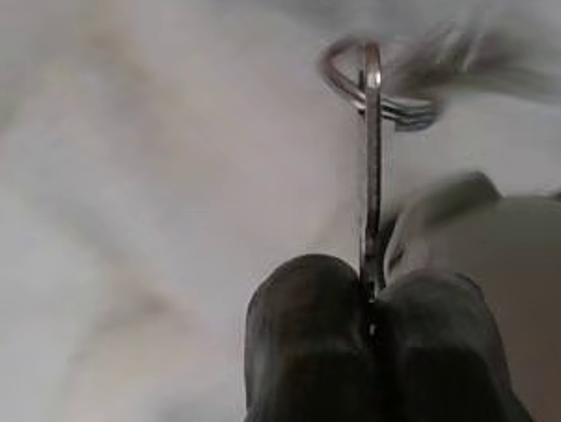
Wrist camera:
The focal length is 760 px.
Question: Roughly how far is the spot at (425, 17) from the spot at (319, 150) in the actual scene? Use a full sentence.
Answer: A string stretched from the spot at (425, 17) to the spot at (319, 150) would measure 131 mm.

Question: Length of the straight line joining the spot at (276, 73) and the spot at (103, 58)? Use a full sentence.
Answer: The estimated distance from the spot at (103, 58) to the spot at (276, 73) is 143 mm.

Question: Please determine how far apart the spot at (151, 217) and the spot at (310, 17) are. Use a full sentence.
Answer: The direct distance between the spot at (151, 217) and the spot at (310, 17) works out to 208 mm.

Question: From this vantage point, how far off is the spot at (151, 217)? Use a full sentence.
Answer: The estimated depth of the spot at (151, 217) from the camera is 644 mm.

Question: Is the gap between the camera and the spot at (319, 150) smaller than 1400 mm? Answer yes or no.
Answer: yes

Question: Camera-to-spot at (116, 118) range? Use a full sentence.
Answer: Relative to the camera, the spot at (116, 118) sits at a depth of 636 mm.

Question: Tell me how far into the scene the spot at (425, 17) sits, measured from the camera. Use a full sentence.
Answer: The estimated depth of the spot at (425, 17) from the camera is 592 mm.

